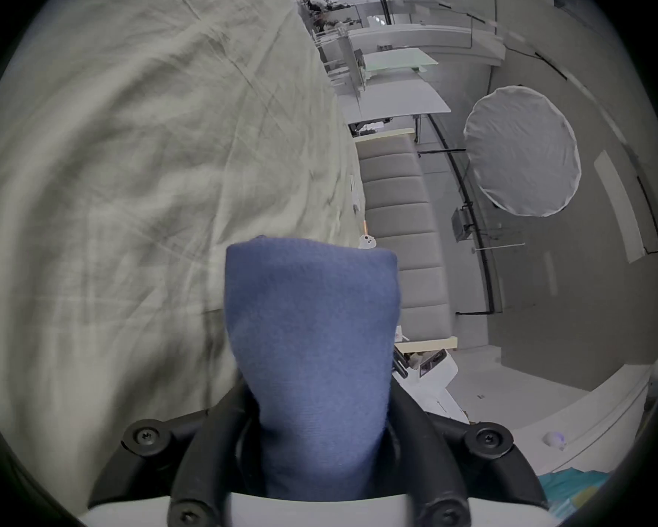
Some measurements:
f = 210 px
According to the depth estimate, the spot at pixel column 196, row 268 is 10 cm from the camera.
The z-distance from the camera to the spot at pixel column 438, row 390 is 17 cm.
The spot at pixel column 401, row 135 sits 106 cm from the camera.
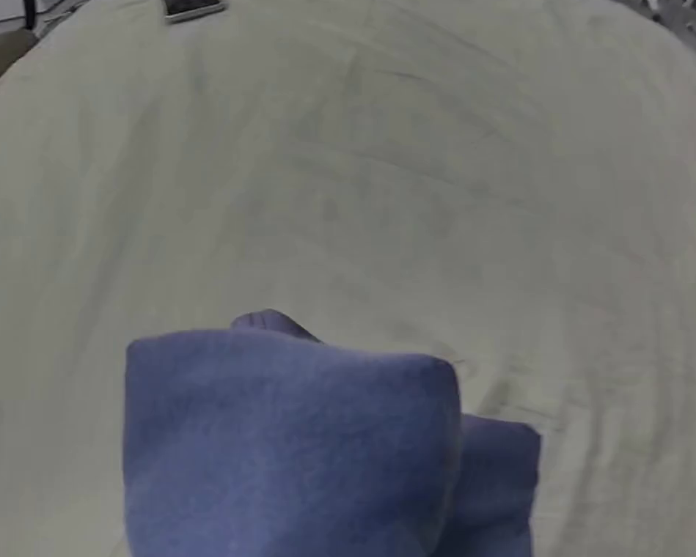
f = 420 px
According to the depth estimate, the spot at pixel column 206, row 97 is 37 cm from the camera.
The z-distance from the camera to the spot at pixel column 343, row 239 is 29 cm.
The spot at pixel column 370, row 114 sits 36 cm from the camera.
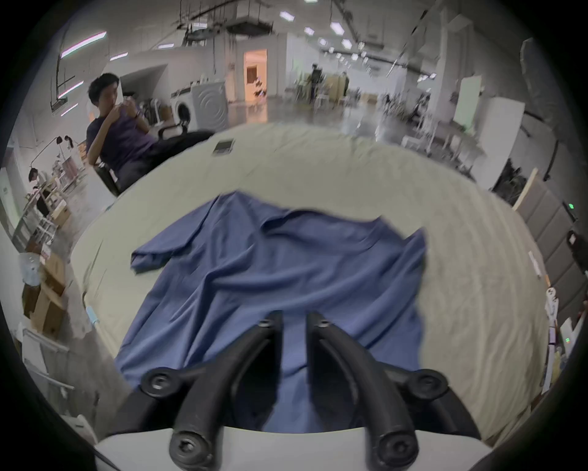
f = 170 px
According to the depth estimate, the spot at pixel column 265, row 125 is 80 cm from the camera.
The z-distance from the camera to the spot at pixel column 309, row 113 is 347 cm.
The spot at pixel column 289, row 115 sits 330 cm from the camera.
